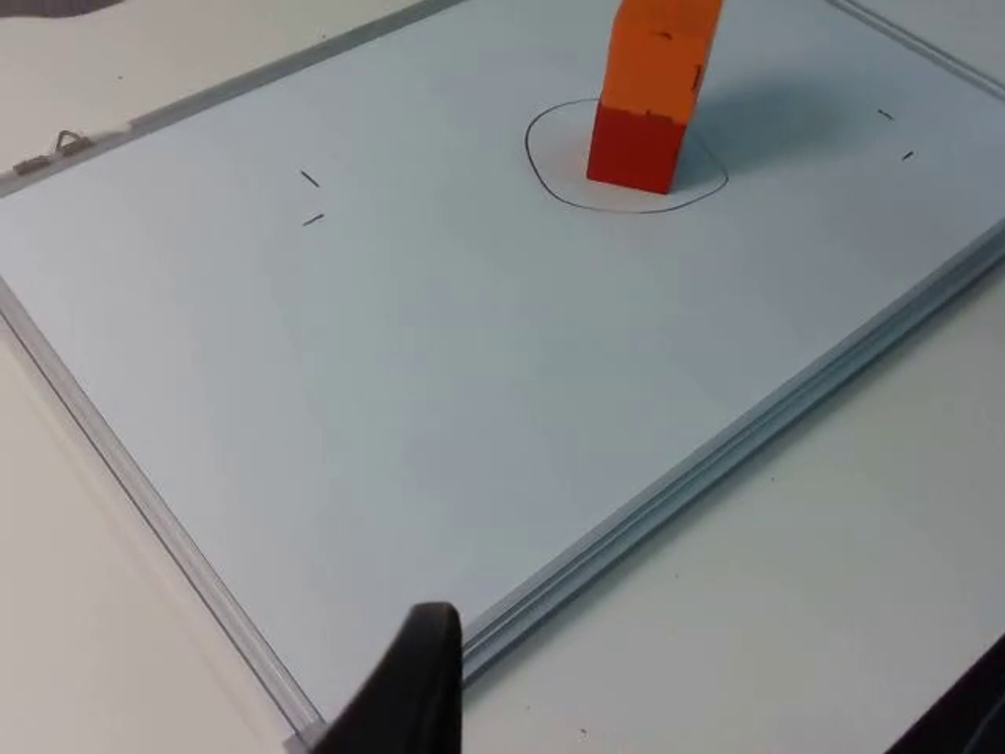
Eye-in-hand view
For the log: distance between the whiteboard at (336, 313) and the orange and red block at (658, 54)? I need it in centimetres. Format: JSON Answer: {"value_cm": 21.1}
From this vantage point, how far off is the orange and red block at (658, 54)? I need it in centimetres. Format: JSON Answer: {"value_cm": 49.2}
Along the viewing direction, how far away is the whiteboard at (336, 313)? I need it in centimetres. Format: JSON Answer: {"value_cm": 49.8}
